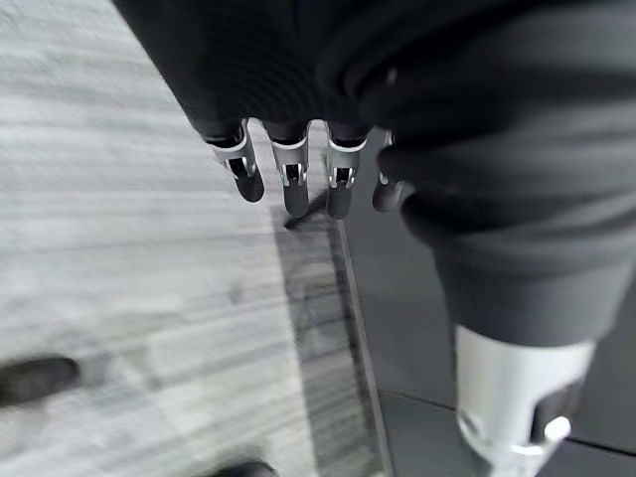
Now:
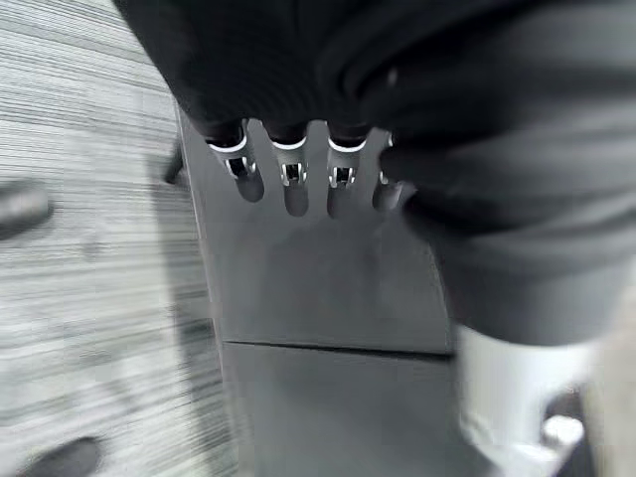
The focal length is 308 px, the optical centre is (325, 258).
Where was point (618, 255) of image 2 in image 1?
on the gripper
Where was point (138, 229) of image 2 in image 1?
[268, 273]
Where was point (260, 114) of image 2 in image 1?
on the gripper
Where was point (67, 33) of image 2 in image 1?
hidden
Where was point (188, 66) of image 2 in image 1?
on the gripper
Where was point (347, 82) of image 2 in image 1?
on the gripper
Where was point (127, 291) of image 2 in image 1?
[263, 329]
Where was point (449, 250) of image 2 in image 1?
on the gripper
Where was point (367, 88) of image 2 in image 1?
on the gripper
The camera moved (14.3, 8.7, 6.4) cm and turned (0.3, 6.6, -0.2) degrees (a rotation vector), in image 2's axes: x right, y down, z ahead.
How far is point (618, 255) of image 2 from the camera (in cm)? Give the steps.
Match in image 1: it moves with the camera, so can't triangulate
Depth: about 5.5 cm
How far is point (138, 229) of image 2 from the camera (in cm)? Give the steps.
Match in image 1: (268, 273)
Lens distortion: small
Without the rotation = (268, 273) rotated by (-0.3, -6.6, 0.2) degrees = (230, 275)
Disparity in x = 230 - 138 = 92 px
Pixels from centre = 230 - 325 = -95 px
Depth = (focal length * move right - pixels from centre * move ahead) / disparity = (308 * 14.3 - (-95) * 6.4) / 92 = (4404.4 - (-608)) / 92 = 5012.4 / 92 = 54.5 cm
